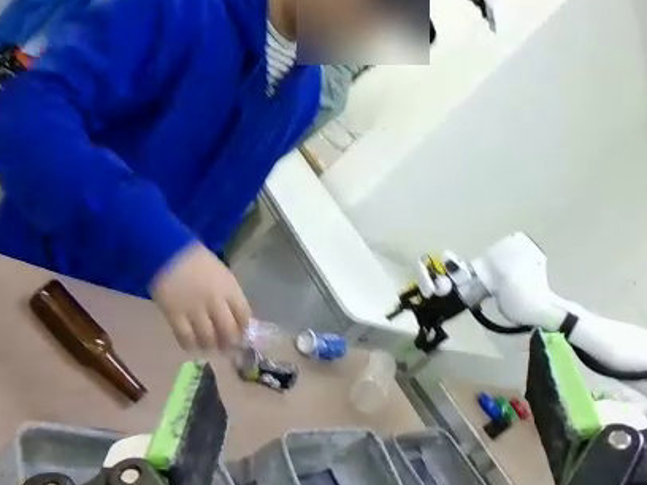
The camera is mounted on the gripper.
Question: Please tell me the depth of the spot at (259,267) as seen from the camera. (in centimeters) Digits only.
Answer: 269.2

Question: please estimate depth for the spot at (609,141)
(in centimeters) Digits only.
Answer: 309.8

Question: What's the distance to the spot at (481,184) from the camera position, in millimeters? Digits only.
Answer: 2776

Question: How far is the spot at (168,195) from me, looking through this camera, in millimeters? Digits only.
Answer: 842

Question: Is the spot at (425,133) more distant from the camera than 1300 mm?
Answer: Yep

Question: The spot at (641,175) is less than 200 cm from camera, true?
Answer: Nope

